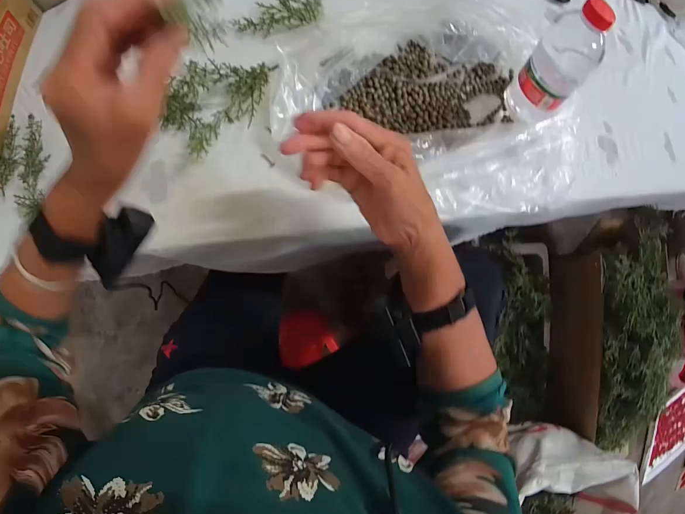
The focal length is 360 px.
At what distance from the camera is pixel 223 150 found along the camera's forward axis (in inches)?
15.07

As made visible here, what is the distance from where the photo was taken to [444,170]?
386 mm

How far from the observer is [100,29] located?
114 millimetres

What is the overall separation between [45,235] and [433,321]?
326 mm

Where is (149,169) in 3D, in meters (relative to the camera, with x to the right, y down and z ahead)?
(-0.226, -0.104, 0.373)

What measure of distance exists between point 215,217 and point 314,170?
14.0 cm

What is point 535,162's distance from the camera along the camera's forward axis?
1.319 ft

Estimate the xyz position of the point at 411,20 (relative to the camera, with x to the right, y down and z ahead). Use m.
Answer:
(0.108, -0.314, 0.406)

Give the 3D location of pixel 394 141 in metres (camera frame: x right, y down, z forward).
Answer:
(0.043, -0.088, 0.269)

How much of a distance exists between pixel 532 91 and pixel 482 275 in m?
0.222

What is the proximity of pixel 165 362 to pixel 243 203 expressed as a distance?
313 mm

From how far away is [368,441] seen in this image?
30.4cm

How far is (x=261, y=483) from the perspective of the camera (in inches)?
7.89

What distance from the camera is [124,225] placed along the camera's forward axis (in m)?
0.233

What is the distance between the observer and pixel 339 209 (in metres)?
0.385

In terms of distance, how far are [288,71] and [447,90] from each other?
0.197 m

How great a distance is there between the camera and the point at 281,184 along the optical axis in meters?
0.378
